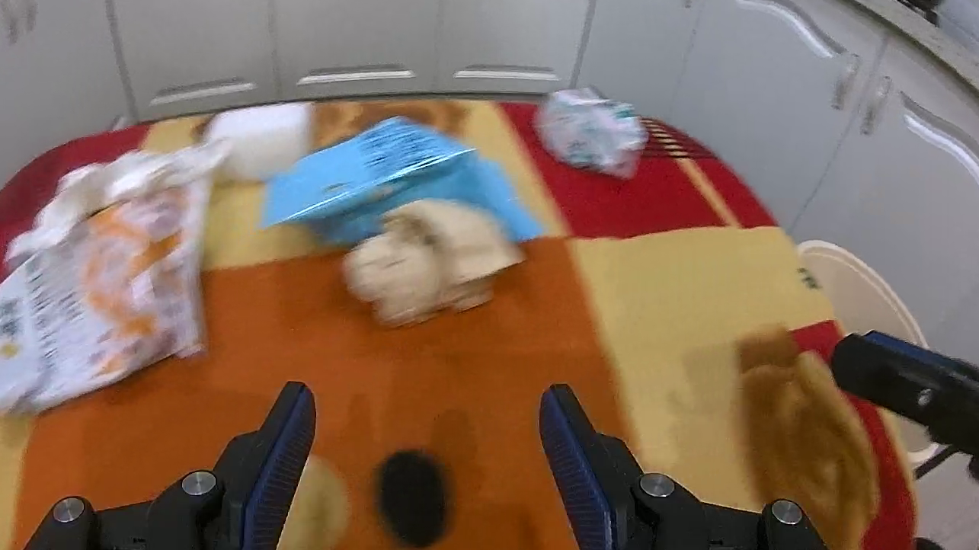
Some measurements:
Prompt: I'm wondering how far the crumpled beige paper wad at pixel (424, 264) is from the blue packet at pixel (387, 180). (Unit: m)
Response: 0.040 meters.

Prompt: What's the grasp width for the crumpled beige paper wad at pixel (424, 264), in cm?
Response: 5.7 centimeters.

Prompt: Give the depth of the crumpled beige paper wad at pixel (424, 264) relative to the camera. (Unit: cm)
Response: 17.1 centimeters.

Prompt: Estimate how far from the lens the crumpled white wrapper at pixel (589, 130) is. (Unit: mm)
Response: 265 millimeters.

